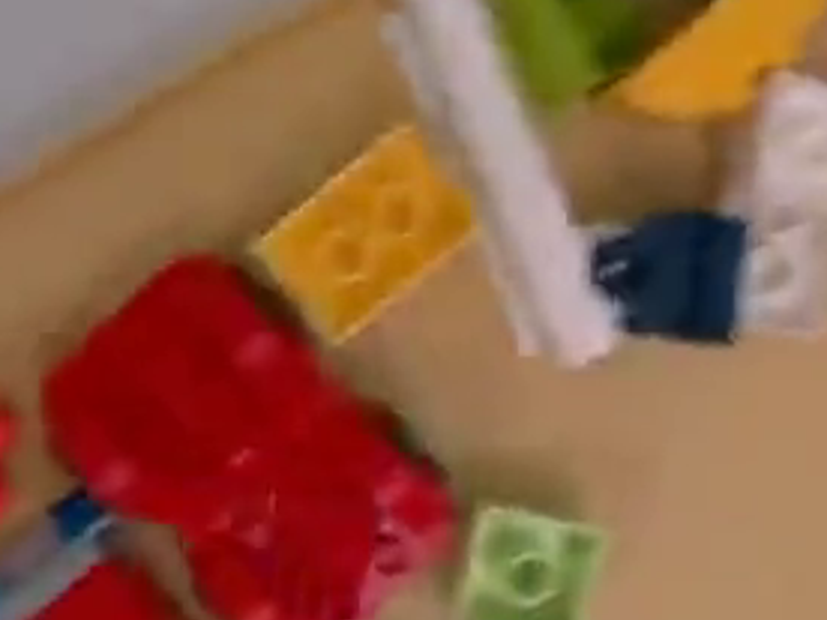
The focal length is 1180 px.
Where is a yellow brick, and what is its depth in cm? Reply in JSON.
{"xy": [367, 235], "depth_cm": 28.3}
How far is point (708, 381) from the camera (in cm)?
32.1
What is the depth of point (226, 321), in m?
0.277
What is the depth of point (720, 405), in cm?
32.1
